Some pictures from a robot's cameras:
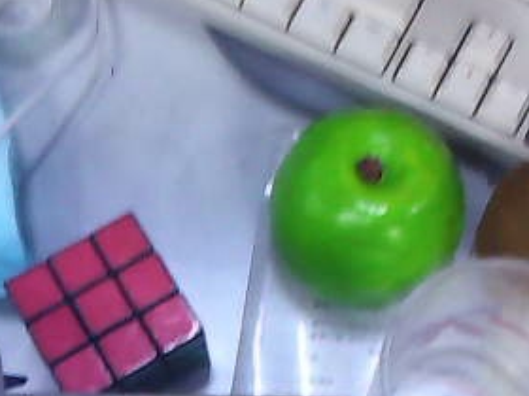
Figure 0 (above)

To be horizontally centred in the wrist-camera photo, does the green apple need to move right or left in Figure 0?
Left
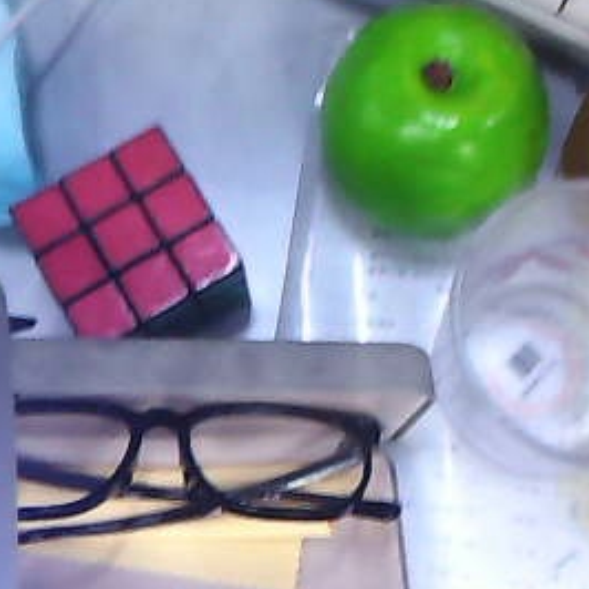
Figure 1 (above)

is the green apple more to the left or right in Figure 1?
Right
